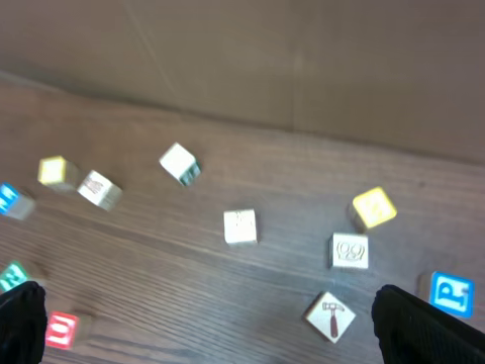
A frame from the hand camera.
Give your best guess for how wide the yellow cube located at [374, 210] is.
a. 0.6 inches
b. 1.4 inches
b

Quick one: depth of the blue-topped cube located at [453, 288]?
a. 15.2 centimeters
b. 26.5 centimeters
b

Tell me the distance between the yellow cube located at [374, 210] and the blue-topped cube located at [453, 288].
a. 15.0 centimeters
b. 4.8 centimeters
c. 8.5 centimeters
c

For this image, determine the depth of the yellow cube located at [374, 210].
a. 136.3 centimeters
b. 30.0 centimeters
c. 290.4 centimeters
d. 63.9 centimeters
b

